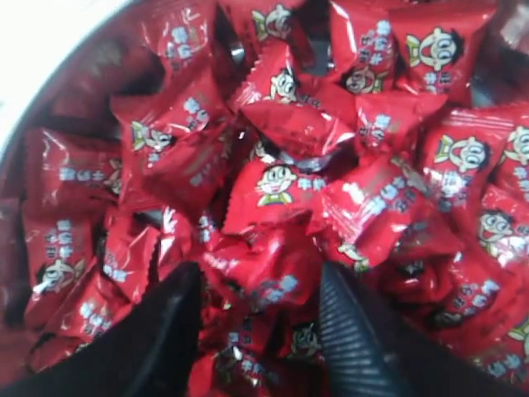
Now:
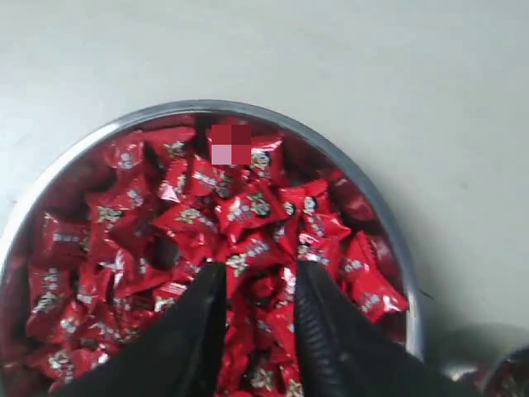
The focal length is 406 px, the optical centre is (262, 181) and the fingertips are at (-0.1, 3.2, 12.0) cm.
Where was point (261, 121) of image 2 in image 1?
out of view
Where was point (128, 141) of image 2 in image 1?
[185, 5]
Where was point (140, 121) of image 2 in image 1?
out of view
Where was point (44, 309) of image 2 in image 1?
[52, 288]
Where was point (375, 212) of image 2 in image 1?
out of view
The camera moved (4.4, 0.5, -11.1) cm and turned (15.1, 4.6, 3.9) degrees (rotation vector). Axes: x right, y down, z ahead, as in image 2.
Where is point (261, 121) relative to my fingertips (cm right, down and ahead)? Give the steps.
Match in image 1: out of view, so can't triangulate
Estimated depth ≈ 24.2 cm
Right of the camera = (x - centre x) * depth / focal length = (261 - 262) * 24.2 / 406 = -0.1 cm
Down from the camera = (y - centre y) * depth / focal length = (121 - 181) * 24.2 / 406 = -3.6 cm
From the fingertips = (right, down, depth) - fingertips = (-0.1, -3.6, 24.2) - (-0.1, 3.2, 12.0) = (0.0, -6.8, 12.2) cm
Would the fingertips close on that exact spot? no
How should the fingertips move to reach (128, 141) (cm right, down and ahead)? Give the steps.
Match in image 1: (185, 5)
Lens distortion: small
With the camera's turn undone = (185, 5) rotated by (-15.1, -4.6, -3.9) degrees = (150, 126)
Parallax in x = 150 - 128 = 22 px
Pixels from centre = 150 - 262 = -112 px
Depth = (focal length * move right - pixels from centre * move ahead) / parallax = (406 * 4.4 - (-112) * (-11.1)) / 22 = (1786.4 - 1243.2) / 22 = 543.2 / 22 = 24.7 cm
Right of the camera = (x - centre x) * depth / focal length = (128 - 262) * 24.7 / 406 = -8.2 cm
Down from the camera = (y - centre y) * depth / focal length = (141 - 181) * 24.7 / 406 = -2.4 cm
From the fingertips = (right, down, depth) - fingertips = (-8.2, -2.4, 24.7) - (-0.1, 3.2, 12.0) = (-8.1, -5.6, 12.7) cm
Would the fingertips close on that exact spot? no
